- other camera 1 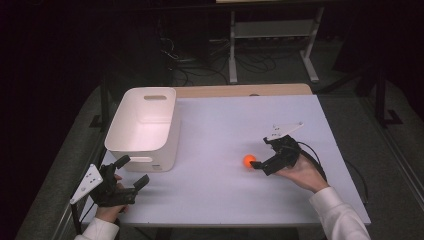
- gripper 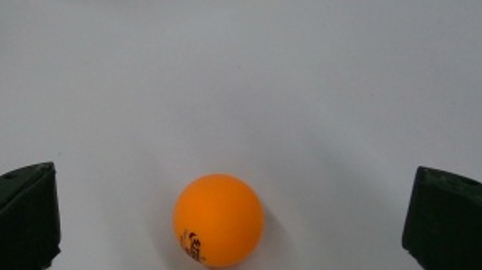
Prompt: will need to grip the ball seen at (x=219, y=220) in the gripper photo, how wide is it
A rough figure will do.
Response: 4cm

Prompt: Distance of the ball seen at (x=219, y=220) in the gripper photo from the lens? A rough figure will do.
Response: 14cm

